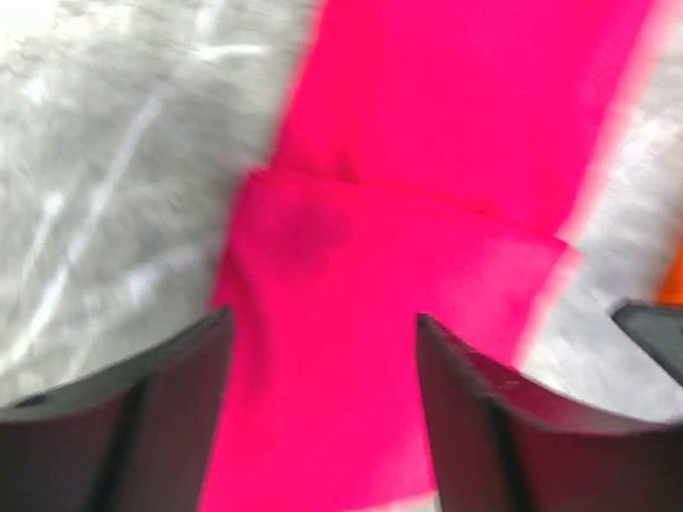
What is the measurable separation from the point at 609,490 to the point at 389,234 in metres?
0.186

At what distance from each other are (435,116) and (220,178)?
10.8cm

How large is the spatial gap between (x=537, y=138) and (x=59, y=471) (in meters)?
0.266

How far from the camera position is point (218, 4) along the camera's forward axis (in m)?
0.169

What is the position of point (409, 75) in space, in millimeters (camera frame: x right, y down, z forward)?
(31, -83, 211)

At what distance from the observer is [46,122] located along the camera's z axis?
15.4cm

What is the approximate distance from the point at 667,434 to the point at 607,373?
479 millimetres

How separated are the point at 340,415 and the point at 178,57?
18.9 centimetres

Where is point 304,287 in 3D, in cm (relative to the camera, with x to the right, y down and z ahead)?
(-1.8, 1.5, 21.7)

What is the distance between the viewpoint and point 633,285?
408mm

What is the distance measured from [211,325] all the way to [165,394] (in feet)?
0.114

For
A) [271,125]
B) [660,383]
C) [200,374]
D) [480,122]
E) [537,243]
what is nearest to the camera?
[200,374]

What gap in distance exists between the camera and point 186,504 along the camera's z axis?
0.106 m

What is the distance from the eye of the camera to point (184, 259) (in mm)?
194

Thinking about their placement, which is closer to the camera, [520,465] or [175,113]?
[520,465]

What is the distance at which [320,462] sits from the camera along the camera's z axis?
0.837 ft

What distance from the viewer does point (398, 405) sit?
10.65 inches

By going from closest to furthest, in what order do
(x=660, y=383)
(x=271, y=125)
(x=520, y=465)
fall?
(x=520, y=465) < (x=271, y=125) < (x=660, y=383)

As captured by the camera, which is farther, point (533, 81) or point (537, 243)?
point (537, 243)

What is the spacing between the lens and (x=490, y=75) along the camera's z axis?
0.232 m

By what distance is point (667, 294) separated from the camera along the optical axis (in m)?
0.432

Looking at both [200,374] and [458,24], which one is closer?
[200,374]

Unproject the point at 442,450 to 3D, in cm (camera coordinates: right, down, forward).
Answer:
(2.4, 4.6, 10.8)
